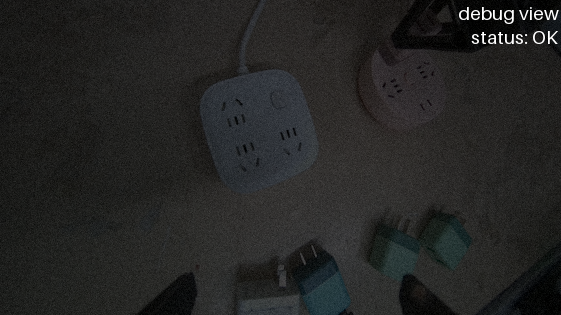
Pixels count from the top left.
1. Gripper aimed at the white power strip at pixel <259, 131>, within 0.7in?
no
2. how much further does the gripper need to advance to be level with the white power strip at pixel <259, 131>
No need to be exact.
about 5in
